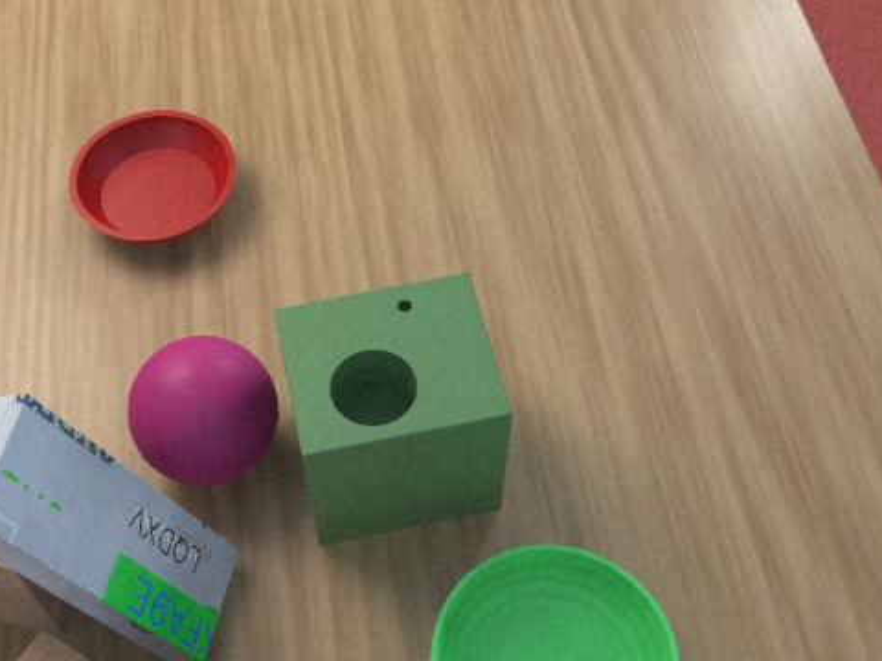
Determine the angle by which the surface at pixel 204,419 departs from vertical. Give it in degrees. 53°
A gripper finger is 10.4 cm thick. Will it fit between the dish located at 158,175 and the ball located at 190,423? no
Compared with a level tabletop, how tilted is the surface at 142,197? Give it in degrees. 0°
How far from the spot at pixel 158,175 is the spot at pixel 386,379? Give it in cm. 18.2 cm
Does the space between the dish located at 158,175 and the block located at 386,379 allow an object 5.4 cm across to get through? yes
